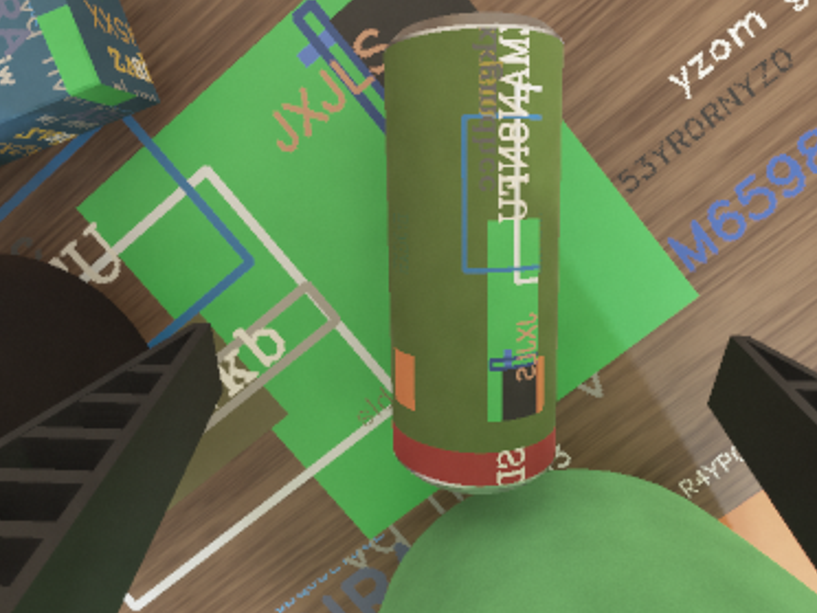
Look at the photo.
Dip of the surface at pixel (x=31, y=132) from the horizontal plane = 90 deg
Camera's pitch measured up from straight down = 13 deg
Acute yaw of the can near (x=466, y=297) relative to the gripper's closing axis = 88 deg
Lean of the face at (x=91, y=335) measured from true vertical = 3 deg
